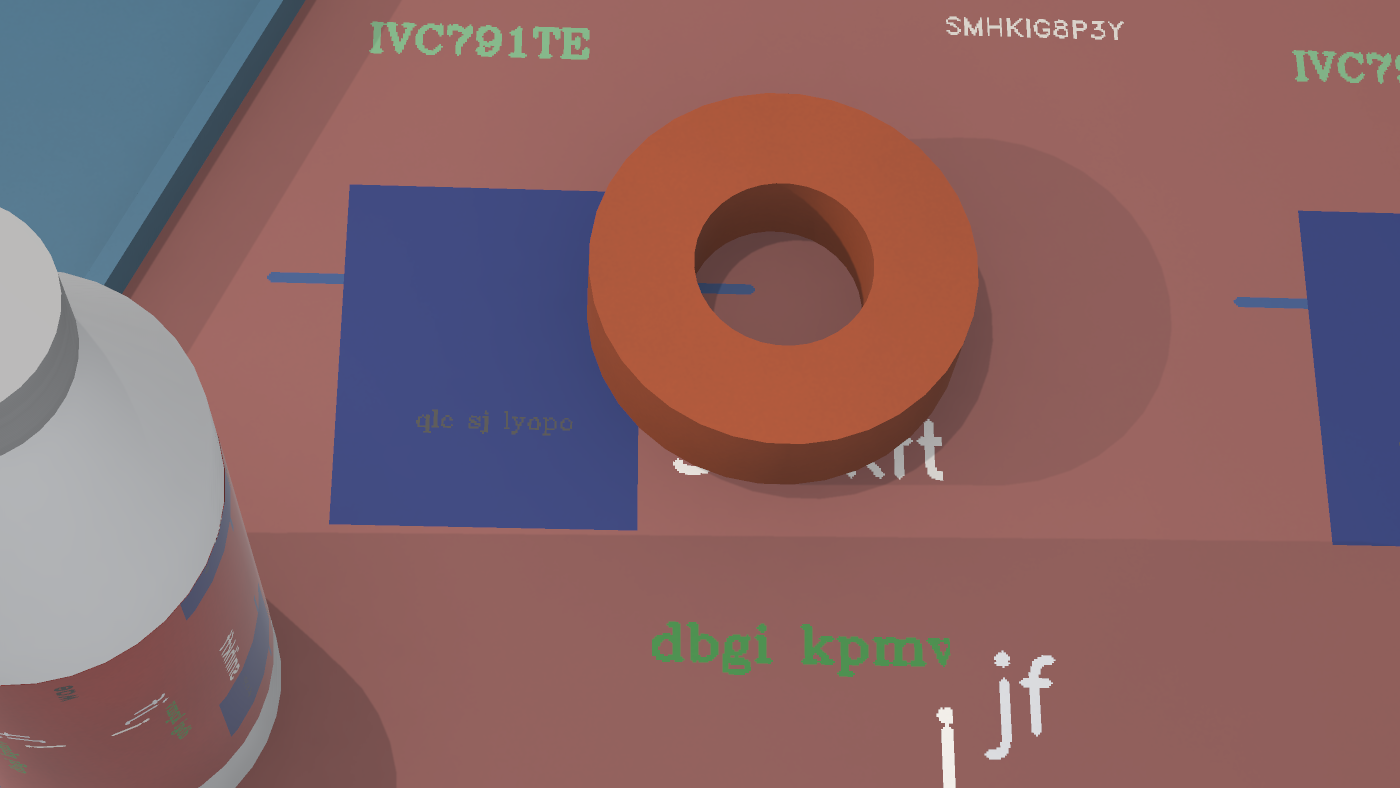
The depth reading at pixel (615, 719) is 44.3 centimetres.
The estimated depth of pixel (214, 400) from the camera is 46.2 centimetres.
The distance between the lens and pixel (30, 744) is 37.4 centimetres.
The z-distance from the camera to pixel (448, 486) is 45.8 centimetres.
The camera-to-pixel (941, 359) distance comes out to 45.2 centimetres.
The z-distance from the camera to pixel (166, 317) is 46.7 centimetres.
